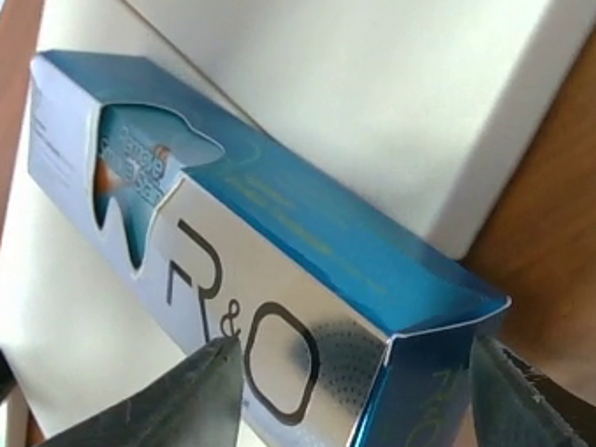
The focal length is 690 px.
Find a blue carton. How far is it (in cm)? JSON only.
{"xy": [231, 236], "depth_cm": 17.0}
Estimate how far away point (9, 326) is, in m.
0.381
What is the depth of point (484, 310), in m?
0.156
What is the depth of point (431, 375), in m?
0.152
